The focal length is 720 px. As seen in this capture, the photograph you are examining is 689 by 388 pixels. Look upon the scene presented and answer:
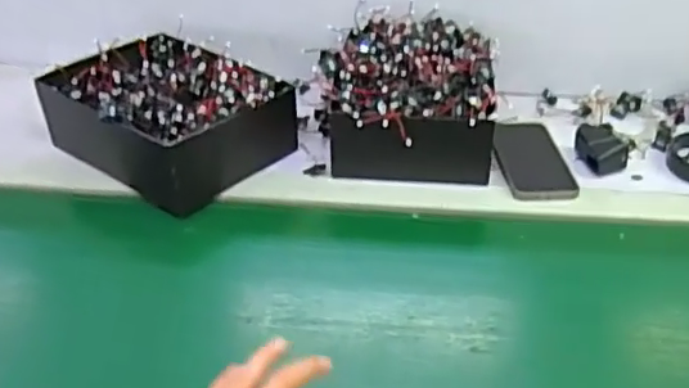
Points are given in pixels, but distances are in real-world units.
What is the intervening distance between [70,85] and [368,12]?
0.373m

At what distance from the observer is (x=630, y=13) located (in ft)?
3.110

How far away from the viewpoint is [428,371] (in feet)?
1.941

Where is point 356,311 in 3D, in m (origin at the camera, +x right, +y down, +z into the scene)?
(0.013, 0.111, 0.664)

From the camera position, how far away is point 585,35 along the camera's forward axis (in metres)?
0.980

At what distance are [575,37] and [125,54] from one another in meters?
0.590

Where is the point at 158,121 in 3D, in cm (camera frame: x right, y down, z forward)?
(-19.4, -7.5, 78.6)

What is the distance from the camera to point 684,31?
93.2 centimetres

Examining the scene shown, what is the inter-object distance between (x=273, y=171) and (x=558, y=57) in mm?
453

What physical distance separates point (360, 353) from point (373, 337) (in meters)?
0.025

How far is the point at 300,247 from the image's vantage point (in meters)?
0.832

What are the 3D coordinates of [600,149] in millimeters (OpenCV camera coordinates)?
(306, -52, 833)

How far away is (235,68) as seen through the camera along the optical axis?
85.1 cm

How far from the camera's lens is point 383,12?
924 millimetres

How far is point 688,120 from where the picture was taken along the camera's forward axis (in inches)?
36.36

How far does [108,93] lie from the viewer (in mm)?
844
